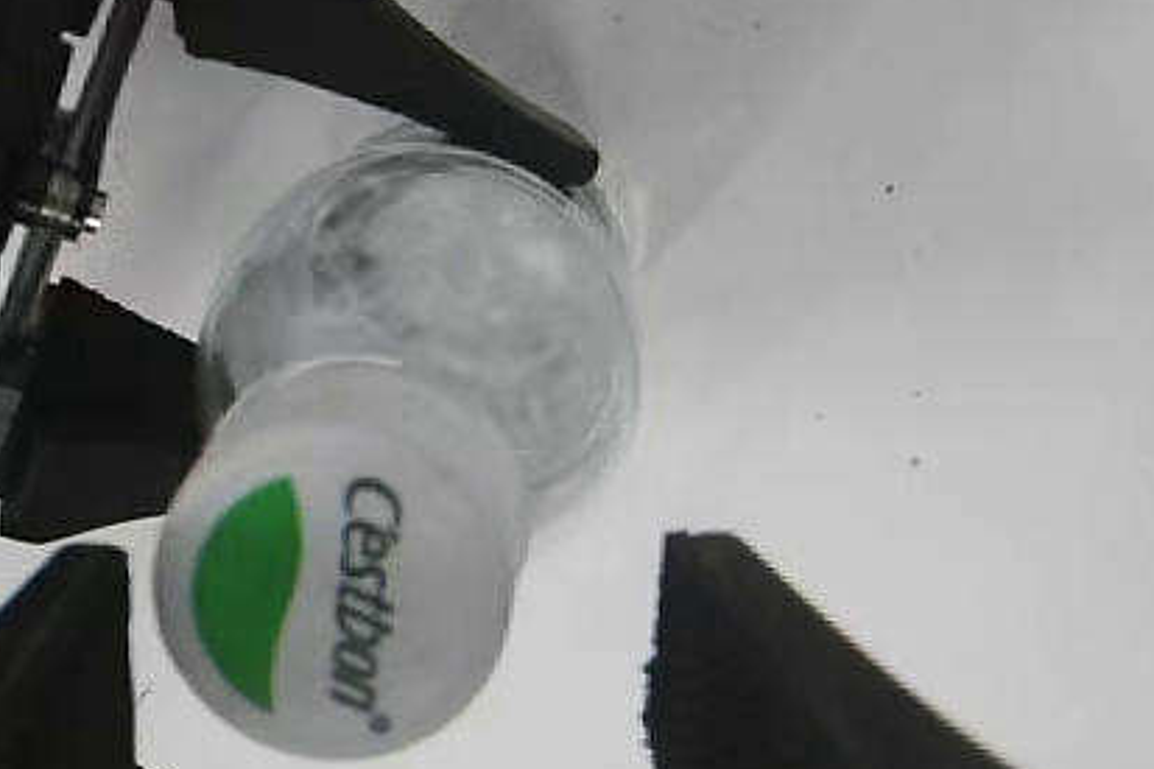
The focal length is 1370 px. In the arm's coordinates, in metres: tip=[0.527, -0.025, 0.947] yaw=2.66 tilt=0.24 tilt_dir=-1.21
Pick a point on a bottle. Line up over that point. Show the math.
Bottle: pixel (406, 390)
Spot straight below the gripper: (396, 642)
Error right in the image ≈ -0.001 m
Error up in the image ≈ 0.020 m
Image right, in the arm's axes = (cos(yaw), sin(yaw)) = (cos(2.66), sin(2.66)) = (-0.886, 0.463)
Image up, in the arm's axes = (-sin(yaw), cos(yaw)) = (-0.463, -0.886)
Move = error right × image right + error up × image up = -0.001 × (-0.886, 0.463) + 0.020 × (-0.463, -0.886) = (-0.008, -0.018) m
Target = tip + move = (0.527, -0.025) + (-0.008, -0.018) = (0.519, -0.043) m
Distance to move = √((-0.008)² + (-0.018)²) = 0.01970 m
Lined up before moving (within 0.02 m)? 0.01970 < 0.02, so yes
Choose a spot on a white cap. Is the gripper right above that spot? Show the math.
White cap: pixel (342, 538)
Spot straight below the gripper: (396, 642)
Error right in the image ≈ -0.004 m
Error up in the image ≈ 0.012 m
Image right, in the arm's axes = (cos(yaw), sin(yaw)) = (cos(2.66), sin(2.66)) = (-0.886, 0.463)
Image up, in the arm's axes = (-sin(yaw), cos(yaw)) = (-0.463, -0.886)
Move = error right × image right + error up × image up = -0.004 × (-0.886, 0.463) + 0.012 × (-0.463, -0.886) = (-0.002, -0.012) m
Target = tip + move = (0.527, -0.025) + (-0.002, -0.012) = (0.525, -0.037) m
Distance to move = √((-0.002)² + (-0.012)²) = 0.012 m
Lined up (within 0.02 m)? 0.012 < 0.02, so yes
